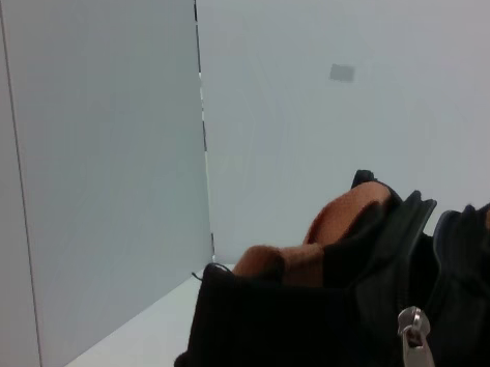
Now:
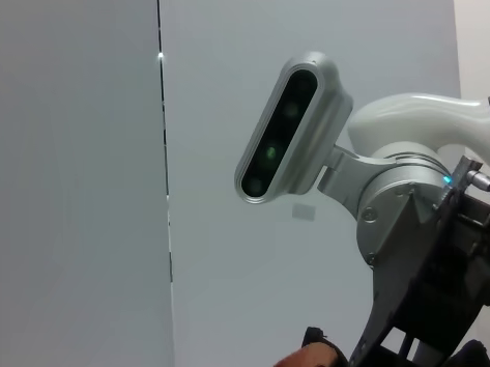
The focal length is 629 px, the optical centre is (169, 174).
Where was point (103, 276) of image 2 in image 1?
[139, 144]
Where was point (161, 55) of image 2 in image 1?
out of view
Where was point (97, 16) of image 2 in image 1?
out of view
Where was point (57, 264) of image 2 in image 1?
[94, 132]
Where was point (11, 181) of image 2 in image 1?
[42, 46]
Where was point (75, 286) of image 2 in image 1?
[112, 153]
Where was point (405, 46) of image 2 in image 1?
out of view
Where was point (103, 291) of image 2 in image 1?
[139, 159]
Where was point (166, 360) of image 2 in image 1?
[203, 225]
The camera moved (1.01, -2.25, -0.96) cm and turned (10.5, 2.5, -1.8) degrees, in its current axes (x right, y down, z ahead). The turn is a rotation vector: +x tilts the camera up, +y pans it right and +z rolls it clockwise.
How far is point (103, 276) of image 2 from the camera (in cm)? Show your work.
In image 1: (139, 144)
Lens distortion: small
Without the rotation = (139, 144) rotated by (-10.5, -2.5, 1.8) degrees = (110, 259)
Shift in y = 259 - 276 = -17 px
Pixels from centre = 259 - 174 = 85 px
Depth = (focal length * move down - pixels from centre * move ahead) / shift = (629 * (-2.25) - 85 * (-0.96)) / (-17) = (-1415.25 - (-81.6)) / (-17) = -1333.65 / (-17) = 78.5 cm
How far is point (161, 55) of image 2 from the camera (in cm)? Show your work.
In image 1: out of view, so can't triangulate
Depth by eye ≈ 95.5 cm
